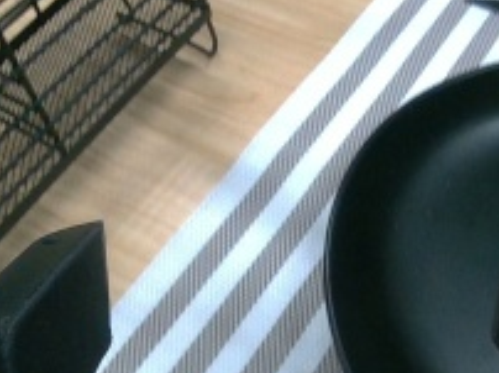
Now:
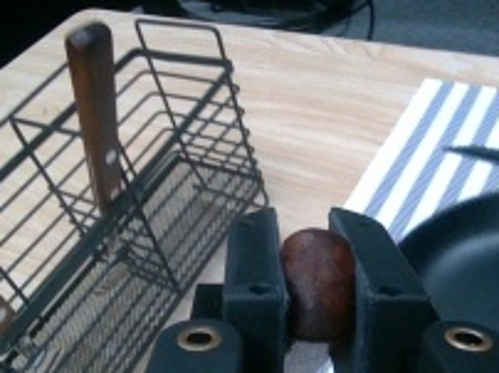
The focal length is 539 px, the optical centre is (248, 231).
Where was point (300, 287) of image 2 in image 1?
moved
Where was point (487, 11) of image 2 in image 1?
out of view
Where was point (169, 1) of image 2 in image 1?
out of view
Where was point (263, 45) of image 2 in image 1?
out of view
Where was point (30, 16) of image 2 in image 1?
out of view
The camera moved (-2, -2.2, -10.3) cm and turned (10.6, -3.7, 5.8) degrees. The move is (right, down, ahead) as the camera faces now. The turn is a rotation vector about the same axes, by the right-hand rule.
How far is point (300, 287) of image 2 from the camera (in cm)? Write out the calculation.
In image 1: it moved, so can't triangulate
Estimated depth: about 8.9 cm
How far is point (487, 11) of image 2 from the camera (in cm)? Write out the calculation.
In image 1: out of view, so can't triangulate
Estimated depth: about 157.7 cm
